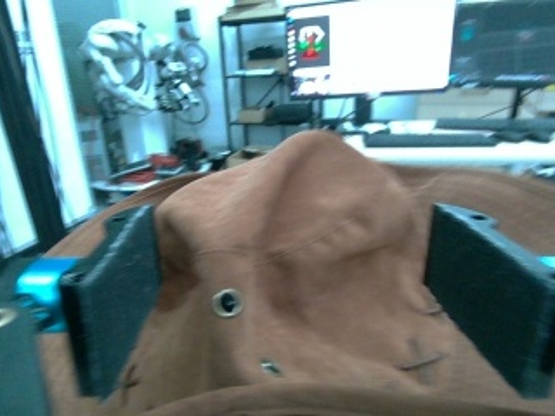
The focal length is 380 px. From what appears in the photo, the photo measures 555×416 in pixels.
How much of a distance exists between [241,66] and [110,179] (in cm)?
147.1

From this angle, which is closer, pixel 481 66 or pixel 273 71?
pixel 481 66

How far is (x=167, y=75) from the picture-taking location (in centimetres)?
293.0

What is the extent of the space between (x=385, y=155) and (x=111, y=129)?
7.778 feet

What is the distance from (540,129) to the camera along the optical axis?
1.462 m

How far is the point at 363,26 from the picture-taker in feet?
4.921

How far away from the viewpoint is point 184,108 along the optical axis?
2.970m

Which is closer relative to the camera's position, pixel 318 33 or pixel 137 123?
pixel 318 33

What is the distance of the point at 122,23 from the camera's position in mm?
2646

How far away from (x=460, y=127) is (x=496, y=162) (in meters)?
0.398

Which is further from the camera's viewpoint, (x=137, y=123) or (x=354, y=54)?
(x=137, y=123)

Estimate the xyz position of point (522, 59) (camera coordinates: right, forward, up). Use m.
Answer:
(0.930, 1.488, 0.564)

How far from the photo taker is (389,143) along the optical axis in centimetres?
140.8

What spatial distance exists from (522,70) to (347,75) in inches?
25.77

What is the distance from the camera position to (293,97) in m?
1.640

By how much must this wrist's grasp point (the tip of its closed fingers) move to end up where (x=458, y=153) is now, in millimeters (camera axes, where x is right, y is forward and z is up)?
(600, 1182, 189)

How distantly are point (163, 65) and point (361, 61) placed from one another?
79.98 inches

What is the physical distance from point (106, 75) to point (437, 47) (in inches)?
84.69

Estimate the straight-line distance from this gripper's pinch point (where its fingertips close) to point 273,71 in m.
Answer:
3.184

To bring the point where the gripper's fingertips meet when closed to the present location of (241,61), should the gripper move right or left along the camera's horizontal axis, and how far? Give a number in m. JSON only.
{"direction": "left", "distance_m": 0.313}

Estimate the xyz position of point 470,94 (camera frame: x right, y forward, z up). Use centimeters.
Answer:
(110.6, 223.1, 65.3)

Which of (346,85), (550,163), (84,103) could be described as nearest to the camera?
(550,163)

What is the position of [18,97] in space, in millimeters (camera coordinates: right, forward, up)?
(-836, 1155, 356)

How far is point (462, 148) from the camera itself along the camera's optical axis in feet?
4.423

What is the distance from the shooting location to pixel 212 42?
3.114m

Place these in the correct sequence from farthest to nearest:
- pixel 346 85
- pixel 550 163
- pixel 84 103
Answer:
1. pixel 84 103
2. pixel 346 85
3. pixel 550 163
